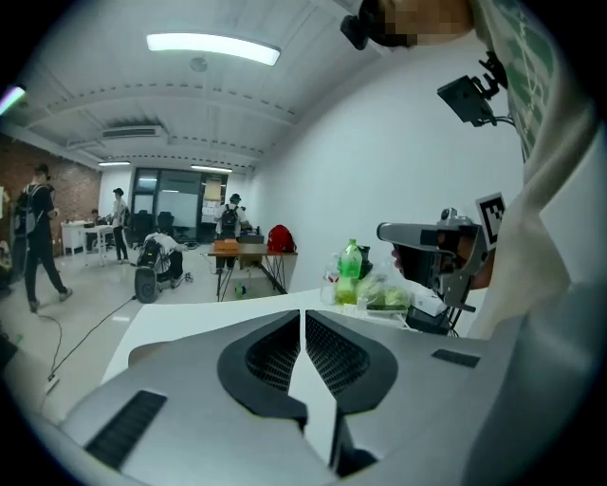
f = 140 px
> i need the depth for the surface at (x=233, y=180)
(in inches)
159.9
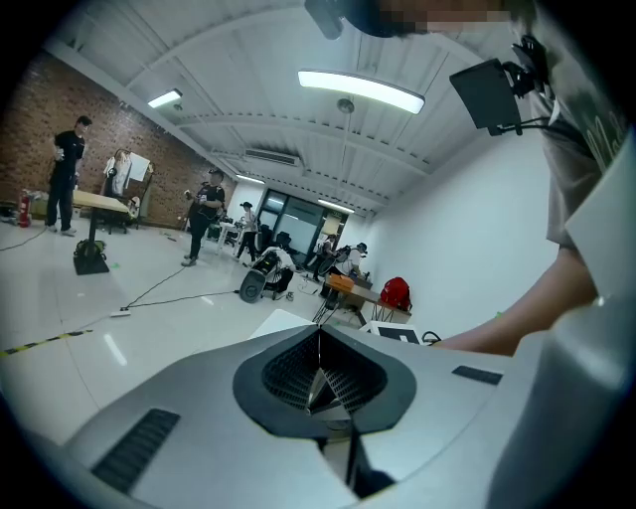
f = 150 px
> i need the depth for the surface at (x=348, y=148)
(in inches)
92.0
